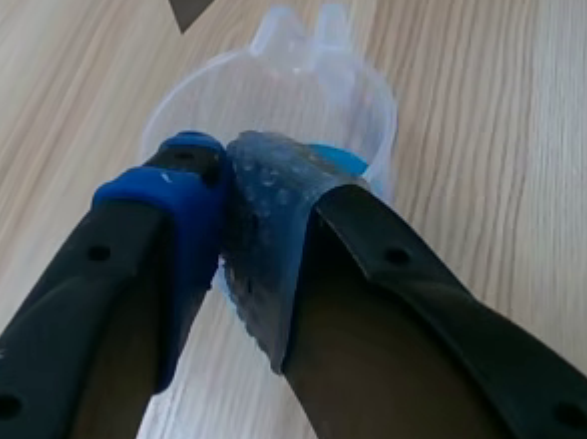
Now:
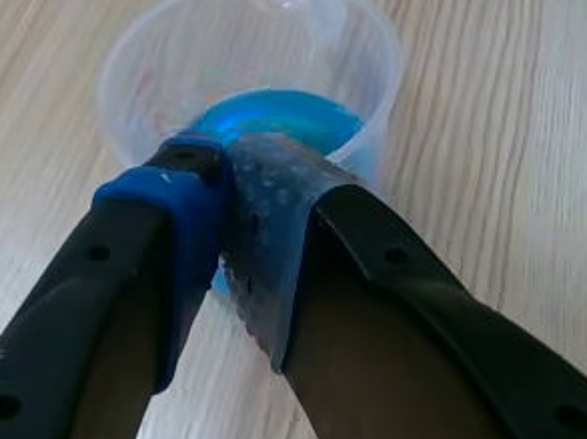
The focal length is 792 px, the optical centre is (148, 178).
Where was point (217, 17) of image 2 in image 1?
[238, 84]
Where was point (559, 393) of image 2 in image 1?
on the gripper
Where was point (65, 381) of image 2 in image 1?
on the gripper
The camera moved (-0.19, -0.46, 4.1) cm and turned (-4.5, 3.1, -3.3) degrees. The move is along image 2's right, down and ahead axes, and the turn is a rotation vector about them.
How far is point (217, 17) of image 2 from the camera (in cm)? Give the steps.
Match in image 1: (238, 84)
Lens distortion: small
Without the rotation = (238, 84) rotated by (4.5, -3.1, 3.3) degrees = (203, 25)
Shift in x = 203 - 217 = -14 px
Pixels from centre = 203 - 148 = 55 px
Depth = (focal length × move right - pixels from centre × move ahead) / shift = (792 × (-0.19) - 55 × 4.1) / (-14) = (-150.48 - 225.5) / (-14) = -375.98 / (-14) = 26.9 cm
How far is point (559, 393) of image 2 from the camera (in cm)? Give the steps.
Match in image 1: it moves with the camera, so can't triangulate
Estimated depth ≈ 6.7 cm
